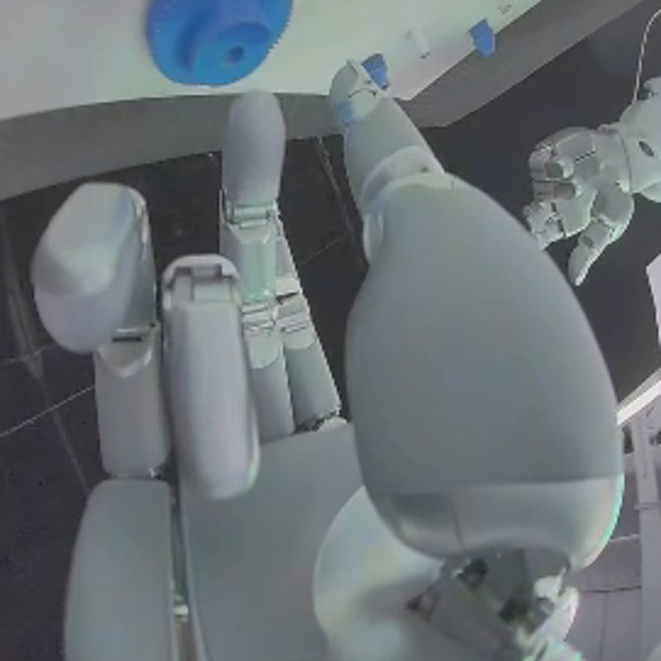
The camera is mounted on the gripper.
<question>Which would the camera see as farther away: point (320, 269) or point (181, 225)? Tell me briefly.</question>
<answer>point (320, 269)</answer>
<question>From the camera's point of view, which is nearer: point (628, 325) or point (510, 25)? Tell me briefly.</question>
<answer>Point (510, 25) is closest.</answer>
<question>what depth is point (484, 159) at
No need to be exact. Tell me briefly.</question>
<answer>I'd say 83 cm.</answer>
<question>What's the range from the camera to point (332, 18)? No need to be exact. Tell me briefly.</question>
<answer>It's about 14 cm away.</answer>
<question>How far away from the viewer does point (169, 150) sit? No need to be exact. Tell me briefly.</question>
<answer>It's 20 cm away.</answer>
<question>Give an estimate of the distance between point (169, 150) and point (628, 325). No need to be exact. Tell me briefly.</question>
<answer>Approximately 136 cm.</answer>
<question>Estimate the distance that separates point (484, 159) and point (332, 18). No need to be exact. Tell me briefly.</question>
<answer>Roughly 86 cm in a straight line.</answer>
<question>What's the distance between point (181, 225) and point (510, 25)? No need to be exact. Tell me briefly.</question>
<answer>They're about 71 cm apart.</answer>
